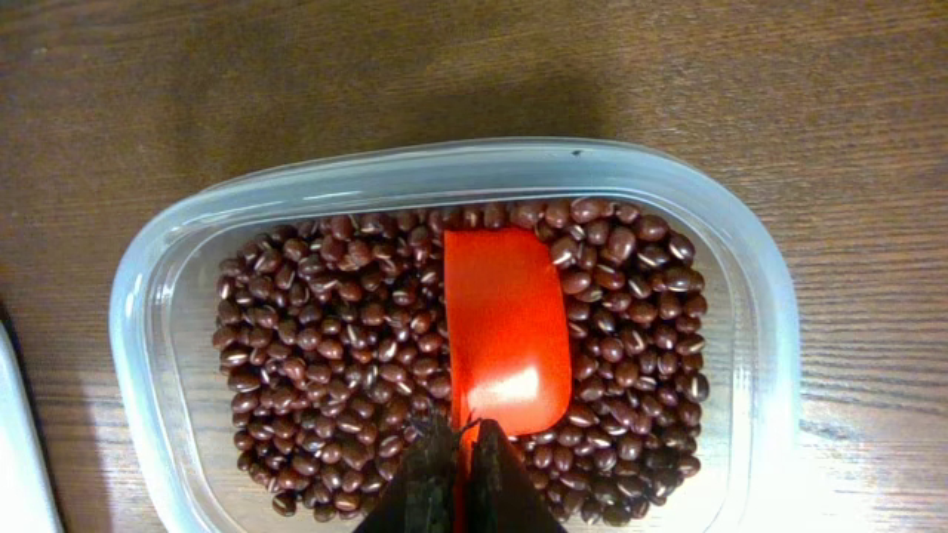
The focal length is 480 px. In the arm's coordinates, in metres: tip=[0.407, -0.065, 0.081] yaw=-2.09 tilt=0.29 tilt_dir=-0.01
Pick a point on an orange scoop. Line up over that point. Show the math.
Orange scoop: pixel (508, 333)
Going straight down, the gripper lands at: (481, 399)
Gap right in the image ≈ 0.006 m
Gap up in the image ≈ 0.015 m
Image right, in the arm's axes = (cos(yaw), sin(yaw)) = (cos(-2.09), sin(-2.09)) = (-0.496, -0.868)
Image up, in the arm's axes = (-sin(yaw), cos(yaw)) = (0.868, -0.496)
Move = gap right × image right + gap up × image up = 0.006 × (-0.496, -0.868) + 0.015 × (0.868, -0.496) = (0.010, -0.013) m
Target = tip + move = (0.407, -0.065) + (0.010, -0.013) = (0.417, -0.078) m
Distance to move = √(0.010² + (-0.013)²) = 0.016 m
Lined up before moving (within 0.02 m)? 0.016 < 0.02, so yes
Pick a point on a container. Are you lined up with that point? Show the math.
Container: pixel (498, 169)
Going straight down, the gripper lands at: (481, 399)
Gap right in the image ≈ 0.004 m
Gap up in the image ≈ 0.053 m
Image right, in the arm's axes = (cos(yaw), sin(yaw)) = (cos(-2.09), sin(-2.09)) = (-0.496, -0.868)
Image up, in the arm's axes = (-sin(yaw), cos(yaw)) = (0.868, -0.496)
Move = gap right × image right + gap up × image up = 0.004 × (-0.496, -0.868) + 0.053 × (0.868, -0.496) = (0.044, -0.030) m
Target = tip + move = (0.407, -0.065) + (0.044, -0.030) = (0.451, -0.095) m
Distance to move = √(0.044² + (-0.030)²) = 0.053 m
Lined up (within 0.02 m)? 0.053 ≥ 0.02, so no
